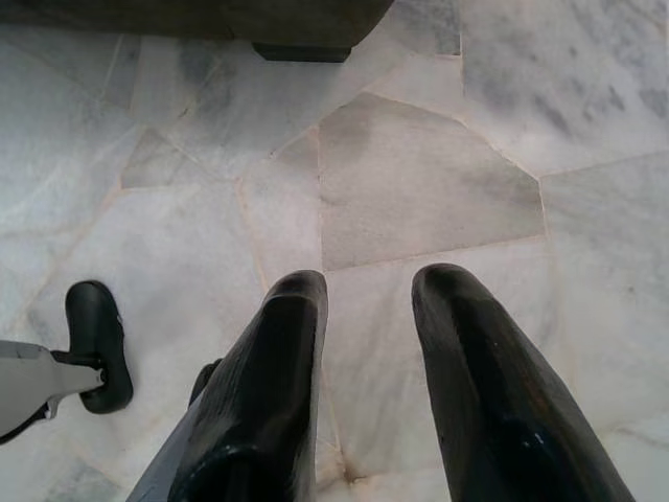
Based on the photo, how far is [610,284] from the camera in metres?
0.647

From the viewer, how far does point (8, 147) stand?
2.057 feet

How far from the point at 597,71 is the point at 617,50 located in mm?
46

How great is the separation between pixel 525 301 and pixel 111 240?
0.631 meters

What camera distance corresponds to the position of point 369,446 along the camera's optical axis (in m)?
0.635

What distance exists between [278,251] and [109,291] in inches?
10.19

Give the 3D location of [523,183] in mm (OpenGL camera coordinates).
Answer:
(289, 94, -646)

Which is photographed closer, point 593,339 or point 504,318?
point 504,318

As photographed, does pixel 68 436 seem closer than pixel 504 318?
No

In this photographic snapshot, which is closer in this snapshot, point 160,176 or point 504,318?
point 504,318

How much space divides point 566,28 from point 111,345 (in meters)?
0.838

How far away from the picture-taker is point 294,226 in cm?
63.4

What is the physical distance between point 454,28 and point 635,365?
1.930 feet

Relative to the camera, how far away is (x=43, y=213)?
0.627 meters

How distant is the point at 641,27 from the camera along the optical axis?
66.0 cm

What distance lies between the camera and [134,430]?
627 millimetres

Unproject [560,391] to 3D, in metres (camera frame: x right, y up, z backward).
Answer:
(0.034, -0.022, -0.063)

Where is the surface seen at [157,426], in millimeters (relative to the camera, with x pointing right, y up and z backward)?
(-265, -271, -629)

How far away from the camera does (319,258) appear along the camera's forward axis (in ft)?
2.082

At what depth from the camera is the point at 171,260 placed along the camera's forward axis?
630mm

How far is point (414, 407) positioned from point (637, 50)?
0.652 meters
